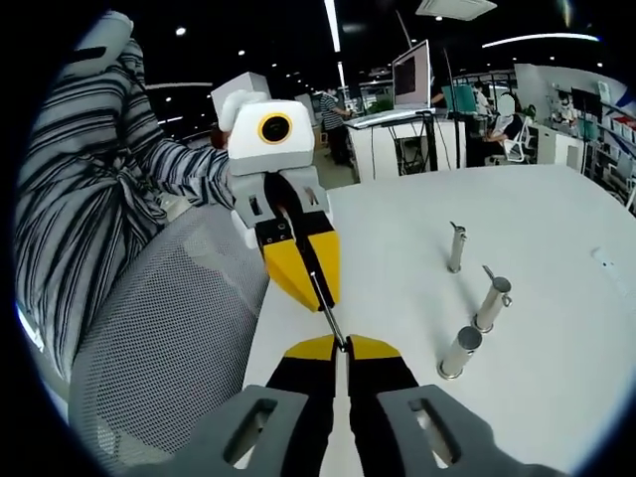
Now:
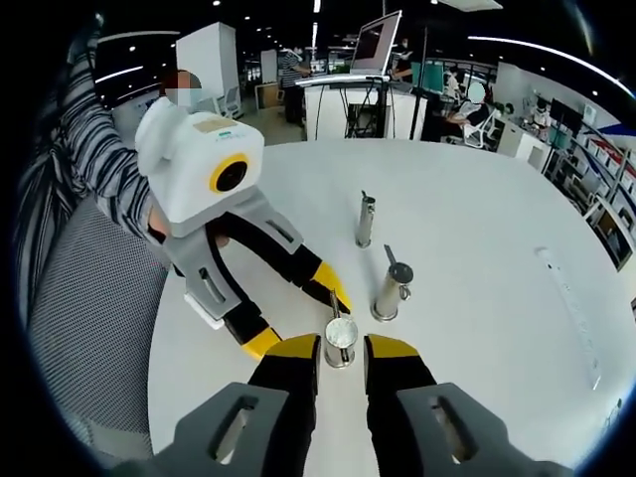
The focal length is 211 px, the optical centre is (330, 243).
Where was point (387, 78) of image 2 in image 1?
[433, 110]
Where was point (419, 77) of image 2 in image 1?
[453, 101]
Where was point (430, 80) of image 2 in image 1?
[464, 103]
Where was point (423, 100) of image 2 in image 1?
[461, 124]
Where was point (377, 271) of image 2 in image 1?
[471, 292]
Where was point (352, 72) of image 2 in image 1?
[396, 108]
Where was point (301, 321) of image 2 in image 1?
[412, 344]
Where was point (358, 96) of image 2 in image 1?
[405, 131]
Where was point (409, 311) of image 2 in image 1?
[501, 323]
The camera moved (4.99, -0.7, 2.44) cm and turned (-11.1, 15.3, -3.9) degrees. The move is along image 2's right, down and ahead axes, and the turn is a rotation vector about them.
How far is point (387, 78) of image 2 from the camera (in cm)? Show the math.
Match in image 1: (433, 110)
Lens distortion: too large to triangulate
Depth by eye ≈ 42.9 cm
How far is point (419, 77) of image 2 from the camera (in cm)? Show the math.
Match in image 1: (453, 101)
Lens distortion: too large to triangulate
Depth by eye ≈ 114.7 cm
